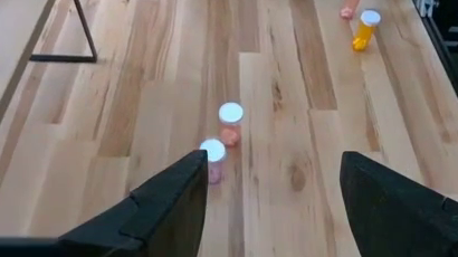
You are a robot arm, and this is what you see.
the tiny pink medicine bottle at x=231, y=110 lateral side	Left
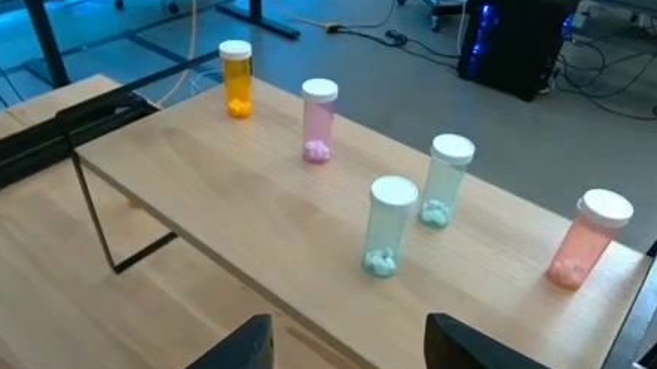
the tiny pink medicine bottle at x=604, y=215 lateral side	Right
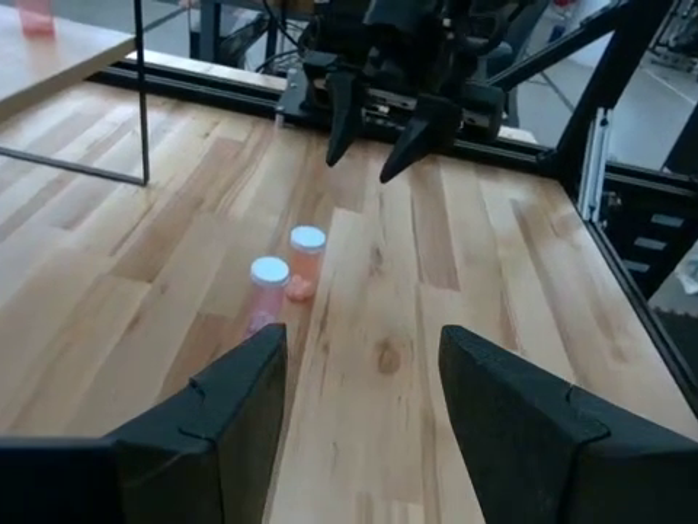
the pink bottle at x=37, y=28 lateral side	Left
